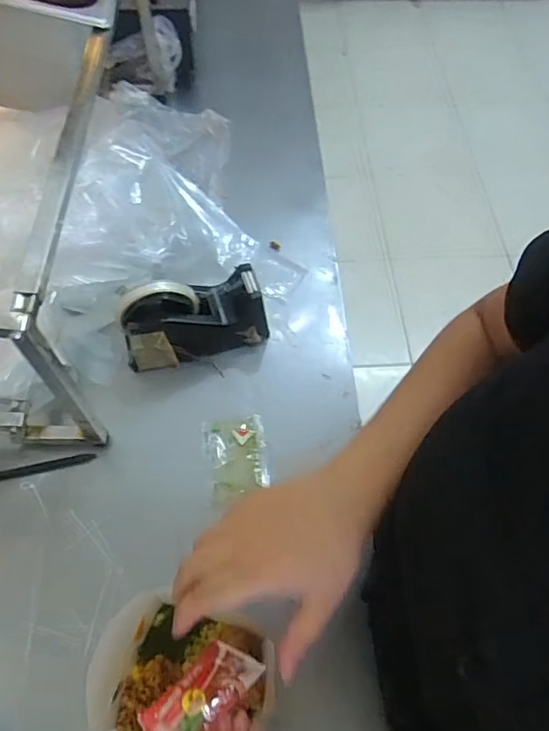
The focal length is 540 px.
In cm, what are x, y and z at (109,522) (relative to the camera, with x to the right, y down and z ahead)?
(-16.3, 15.5, 53.0)

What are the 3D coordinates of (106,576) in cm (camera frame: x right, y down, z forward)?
(-15.8, 19.8, 50.4)

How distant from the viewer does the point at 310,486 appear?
0.347 meters

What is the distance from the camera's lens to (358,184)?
1.996 m

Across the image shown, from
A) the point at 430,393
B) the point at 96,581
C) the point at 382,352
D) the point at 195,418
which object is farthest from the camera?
the point at 382,352

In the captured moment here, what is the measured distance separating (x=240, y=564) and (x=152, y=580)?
0.699ft

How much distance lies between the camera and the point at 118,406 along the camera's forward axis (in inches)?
23.51

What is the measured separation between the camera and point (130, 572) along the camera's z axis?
50.3cm

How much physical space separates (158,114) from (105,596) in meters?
0.673

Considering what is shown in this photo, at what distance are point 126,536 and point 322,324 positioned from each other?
326mm

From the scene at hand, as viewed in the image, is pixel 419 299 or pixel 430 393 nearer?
pixel 430 393

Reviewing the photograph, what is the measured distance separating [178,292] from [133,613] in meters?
0.311

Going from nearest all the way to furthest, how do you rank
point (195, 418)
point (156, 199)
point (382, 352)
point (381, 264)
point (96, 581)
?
1. point (96, 581)
2. point (195, 418)
3. point (156, 199)
4. point (382, 352)
5. point (381, 264)

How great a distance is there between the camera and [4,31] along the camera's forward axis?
0.554m

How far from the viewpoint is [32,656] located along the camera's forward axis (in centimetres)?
48.0

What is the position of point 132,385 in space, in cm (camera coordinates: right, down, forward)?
(-16.2, 2.3, 61.4)

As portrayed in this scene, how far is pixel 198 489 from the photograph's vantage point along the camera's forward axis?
54.8cm

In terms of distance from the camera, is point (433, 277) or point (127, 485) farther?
point (433, 277)

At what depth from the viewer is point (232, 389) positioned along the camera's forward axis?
0.610m

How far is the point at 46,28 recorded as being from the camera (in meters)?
0.550

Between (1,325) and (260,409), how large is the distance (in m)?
0.294

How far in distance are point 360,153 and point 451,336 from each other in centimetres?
181.2

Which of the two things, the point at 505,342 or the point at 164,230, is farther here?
the point at 164,230
